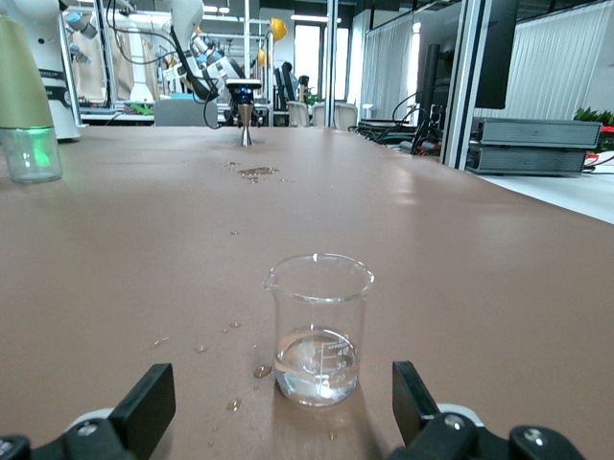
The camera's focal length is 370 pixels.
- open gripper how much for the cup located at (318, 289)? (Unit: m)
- 0.043 m
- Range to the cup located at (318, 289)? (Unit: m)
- 0.195 m
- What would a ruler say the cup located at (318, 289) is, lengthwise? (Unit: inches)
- 2.9 in
